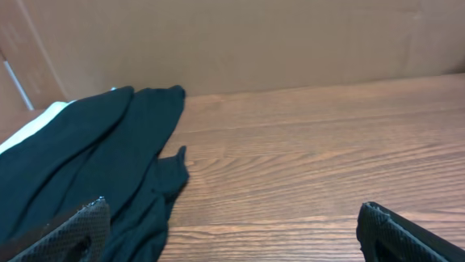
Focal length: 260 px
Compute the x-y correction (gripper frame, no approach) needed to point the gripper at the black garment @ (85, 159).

Left by 22.1 centimeters; down by 15.2 centimeters.

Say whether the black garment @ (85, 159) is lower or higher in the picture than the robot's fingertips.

Higher.

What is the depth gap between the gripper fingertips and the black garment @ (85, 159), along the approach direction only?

24.8 centimeters.

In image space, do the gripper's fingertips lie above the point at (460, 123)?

No.

